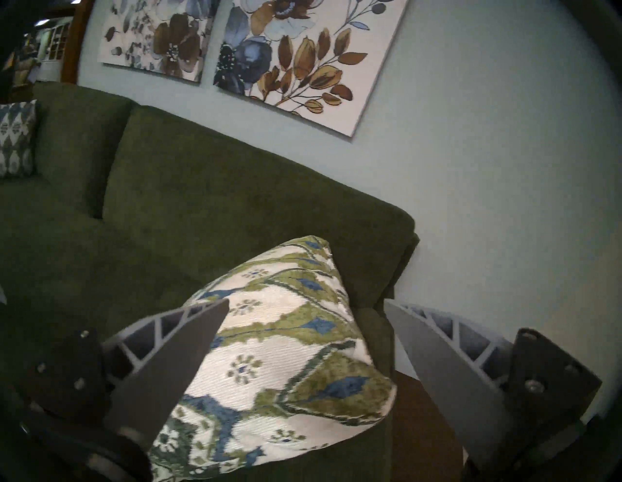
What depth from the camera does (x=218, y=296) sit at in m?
0.336

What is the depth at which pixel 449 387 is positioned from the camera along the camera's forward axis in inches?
2.56

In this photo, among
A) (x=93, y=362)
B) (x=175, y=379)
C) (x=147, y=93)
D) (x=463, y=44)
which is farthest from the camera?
(x=147, y=93)

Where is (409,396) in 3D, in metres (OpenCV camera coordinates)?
(0.563, 0.868, 1.182)

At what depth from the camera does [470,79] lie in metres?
0.655

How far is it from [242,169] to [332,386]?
0.588 m

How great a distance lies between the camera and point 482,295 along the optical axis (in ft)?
3.117

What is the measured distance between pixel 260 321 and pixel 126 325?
48.3 cm

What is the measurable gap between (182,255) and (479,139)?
105.1 cm

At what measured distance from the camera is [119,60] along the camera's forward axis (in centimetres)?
95.6

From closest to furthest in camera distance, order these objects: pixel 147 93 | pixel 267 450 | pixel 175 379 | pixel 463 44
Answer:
pixel 175 379 → pixel 267 450 → pixel 463 44 → pixel 147 93

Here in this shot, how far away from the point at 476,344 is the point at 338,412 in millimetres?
193

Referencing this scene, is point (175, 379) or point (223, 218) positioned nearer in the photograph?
point (175, 379)

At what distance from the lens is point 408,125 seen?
782 mm

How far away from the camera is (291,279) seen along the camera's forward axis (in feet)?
1.101

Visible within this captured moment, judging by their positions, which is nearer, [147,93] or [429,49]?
[429,49]

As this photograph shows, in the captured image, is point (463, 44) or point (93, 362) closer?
point (93, 362)

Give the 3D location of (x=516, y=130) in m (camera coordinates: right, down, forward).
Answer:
(0.712, -0.371, 0.667)

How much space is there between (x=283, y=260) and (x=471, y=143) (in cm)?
78.7

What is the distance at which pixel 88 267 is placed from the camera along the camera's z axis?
600mm

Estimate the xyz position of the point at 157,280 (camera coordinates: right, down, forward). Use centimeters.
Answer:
(-45.2, 12.4, 67.6)

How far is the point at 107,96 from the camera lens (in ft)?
2.403

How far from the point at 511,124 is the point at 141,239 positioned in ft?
4.258
